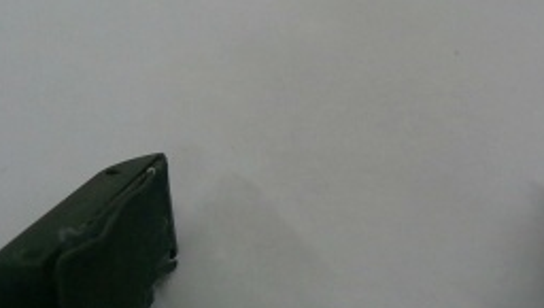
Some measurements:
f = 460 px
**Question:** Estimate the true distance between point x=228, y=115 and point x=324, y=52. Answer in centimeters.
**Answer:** Best guess: 3 centimeters.

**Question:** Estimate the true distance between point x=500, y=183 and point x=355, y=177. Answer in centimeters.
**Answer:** Best guess: 3 centimeters.

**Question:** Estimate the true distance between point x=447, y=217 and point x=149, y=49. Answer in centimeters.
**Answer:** Best guess: 9 centimeters.

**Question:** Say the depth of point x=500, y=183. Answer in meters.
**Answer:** Maybe 0.10 meters.

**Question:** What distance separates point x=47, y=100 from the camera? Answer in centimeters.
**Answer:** 13 centimeters, roughly.

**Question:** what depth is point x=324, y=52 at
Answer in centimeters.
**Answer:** Its depth is about 12 centimeters.

